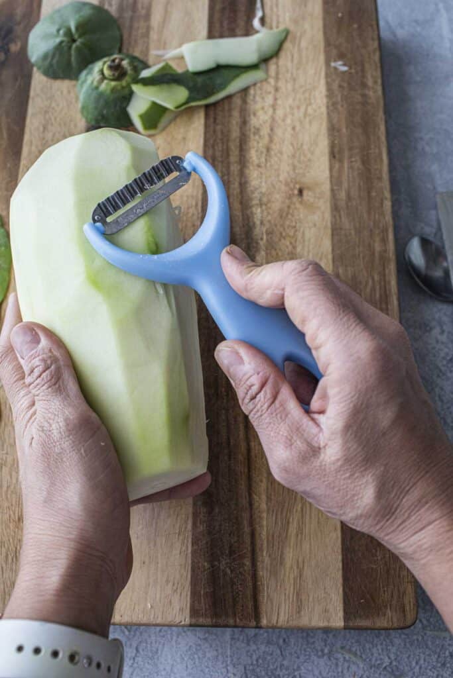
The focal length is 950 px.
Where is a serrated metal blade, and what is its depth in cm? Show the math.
Location: (138, 191)
Endpoints: (93, 223), (183, 165)
Size in the image = sqrt((183 - 93)**2 + (223 - 165)**2) = 107 px
Real size ~ 6.0 cm
Distance from the camera = focal length * real size / size in the image = 950 * 6.0 / 107 = 53.3 cm
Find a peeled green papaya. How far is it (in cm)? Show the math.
Location: (113, 308)
Endpoints: (59, 145), (176, 484)
Size in the image = sqrt((176 - 59)**2 + (484 - 145)**2) = 359 px
Real size ~ 19.8 cm
Distance from the camera = focal length * real size / size in the image = 950 * 19.8 / 359 = 52.4 cm
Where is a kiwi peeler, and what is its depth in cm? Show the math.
Location: (195, 259)
Endpoints: (124, 186), (318, 377)
Size in the image = sqrt((318 - 124)**2 + (377 - 186)**2) = 272 px
Real size ~ 14.8 cm
Distance from the camera = focal length * real size / size in the image = 950 * 14.8 / 272 = 51.7 cm
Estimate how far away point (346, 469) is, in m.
0.464
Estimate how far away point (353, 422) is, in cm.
45.8
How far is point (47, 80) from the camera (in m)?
0.675
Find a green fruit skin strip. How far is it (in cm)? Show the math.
Location: (197, 85)
Endpoints: (135, 91), (265, 75)
Size in the image = sqrt((265 - 135)**2 + (91 - 75)**2) = 131 px
Real size ~ 9.0 cm
Distance from the camera = focal length * real size / size in the image = 950 * 9.0 / 131 = 65.3 cm
